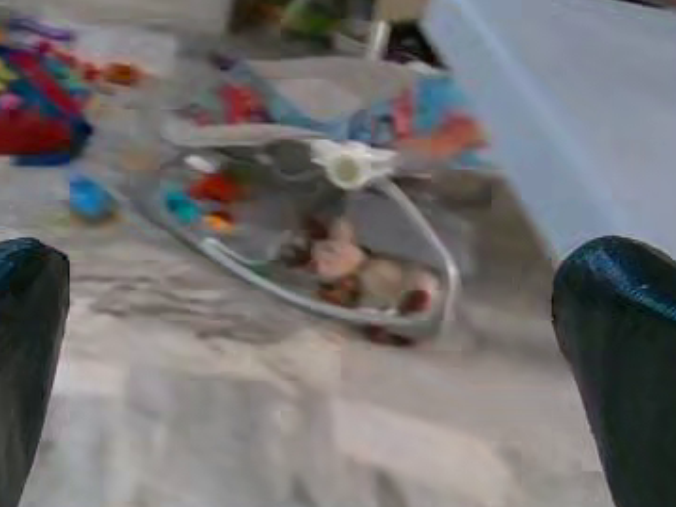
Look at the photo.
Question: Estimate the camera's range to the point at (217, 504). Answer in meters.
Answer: Roughly 0.995 meters from the viewpoint.

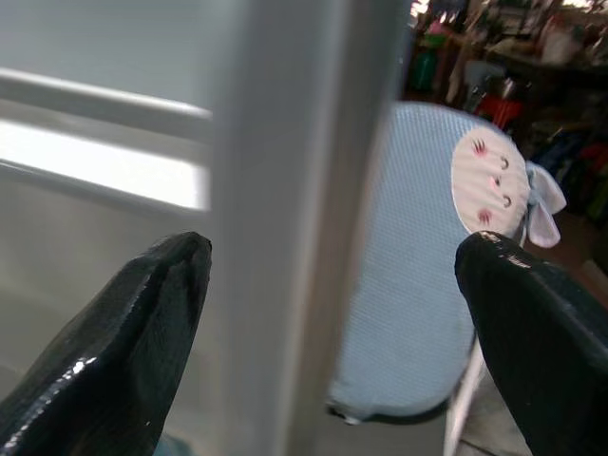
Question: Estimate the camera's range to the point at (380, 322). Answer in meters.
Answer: Roughly 0.549 meters from the viewpoint.

